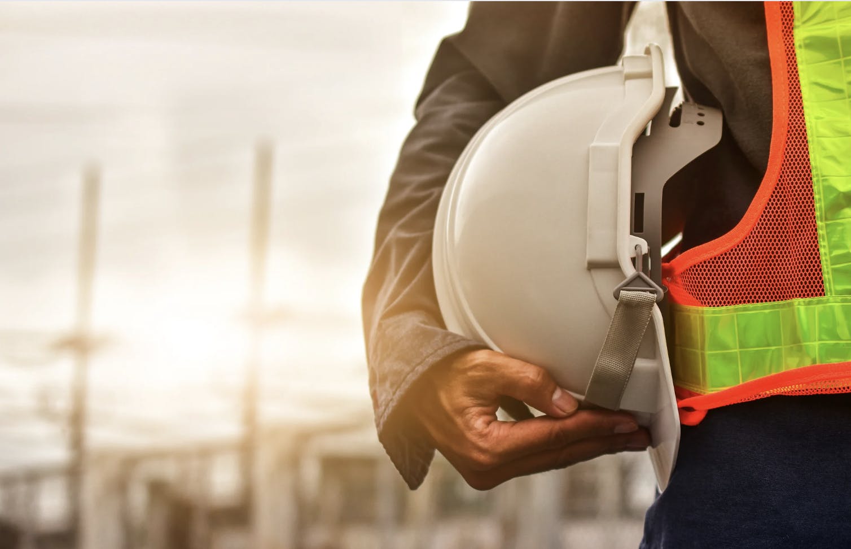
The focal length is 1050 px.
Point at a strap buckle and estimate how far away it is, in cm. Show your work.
Location: (640, 281)
Edge pixels: (635, 248), (658, 302)
Size in pixels = sqrt((658 - 635)^2 + (302 - 248)^2) = 59 px
True size ≈ 3.6 cm
Depth = focal length * true size / size in pixels = 1050 * 3.6 / 59 = 64.1 cm
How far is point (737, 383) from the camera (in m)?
0.625
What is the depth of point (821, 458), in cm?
61.3
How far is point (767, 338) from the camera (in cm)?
62.0
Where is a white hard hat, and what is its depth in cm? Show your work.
Location: (573, 236)
Edge pixels: (576, 75), (661, 488)
Size in pixels = sqrt((661 - 576)^2 + (488 - 75)^2) = 422 px
True size ≈ 27.5 cm
Depth = focal length * true size / size in pixels = 1050 * 27.5 / 422 = 68.4 cm
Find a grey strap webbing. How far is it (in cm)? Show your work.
Location: (619, 349)
Edge pixels: (599, 405), (641, 291)
Size in pixels = sqrt((641 - 599)^2 + (405 - 291)^2) = 121 px
True size ≈ 7.5 cm
Depth = focal length * true size / size in pixels = 1050 * 7.5 / 121 = 65.1 cm
